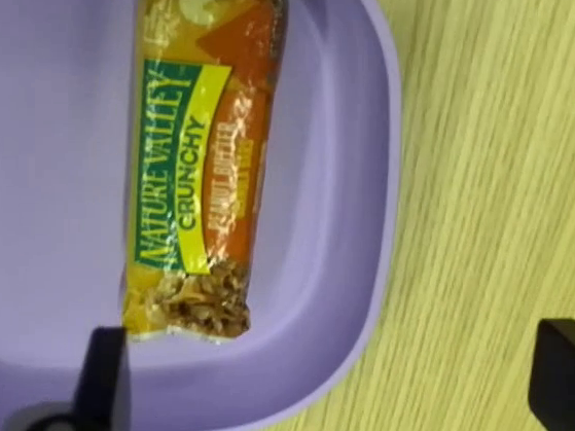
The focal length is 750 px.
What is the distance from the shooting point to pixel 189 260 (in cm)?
23.4

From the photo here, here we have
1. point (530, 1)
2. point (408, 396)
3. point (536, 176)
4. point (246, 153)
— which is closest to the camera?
point (246, 153)

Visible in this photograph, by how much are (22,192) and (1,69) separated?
0.144 ft

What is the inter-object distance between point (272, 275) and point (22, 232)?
0.094 meters

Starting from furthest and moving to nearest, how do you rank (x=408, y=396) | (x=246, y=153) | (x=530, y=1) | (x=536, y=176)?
(x=408, y=396), (x=536, y=176), (x=530, y=1), (x=246, y=153)

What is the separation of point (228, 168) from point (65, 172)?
69 millimetres

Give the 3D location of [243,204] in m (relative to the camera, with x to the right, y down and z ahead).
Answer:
(-0.014, -0.003, 0.231)

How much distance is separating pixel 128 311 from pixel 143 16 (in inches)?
3.61

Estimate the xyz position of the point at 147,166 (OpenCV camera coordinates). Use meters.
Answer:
(-0.042, -0.015, 0.224)

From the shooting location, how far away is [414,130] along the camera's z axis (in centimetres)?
26.7

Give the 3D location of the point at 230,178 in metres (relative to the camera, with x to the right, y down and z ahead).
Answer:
(-0.017, -0.011, 0.226)

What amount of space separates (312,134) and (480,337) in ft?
0.365

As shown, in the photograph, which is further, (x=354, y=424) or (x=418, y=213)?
(x=354, y=424)

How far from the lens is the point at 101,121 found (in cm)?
25.3

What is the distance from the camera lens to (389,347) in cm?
30.5

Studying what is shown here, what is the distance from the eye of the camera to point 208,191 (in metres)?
0.227

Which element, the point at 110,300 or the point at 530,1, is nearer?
the point at 530,1

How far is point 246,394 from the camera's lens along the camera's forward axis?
27.8 cm

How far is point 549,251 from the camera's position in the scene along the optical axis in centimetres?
29.3

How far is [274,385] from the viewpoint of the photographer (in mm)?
280

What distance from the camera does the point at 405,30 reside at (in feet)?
0.827

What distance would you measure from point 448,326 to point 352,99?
0.105m

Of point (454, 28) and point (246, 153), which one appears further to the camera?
point (454, 28)
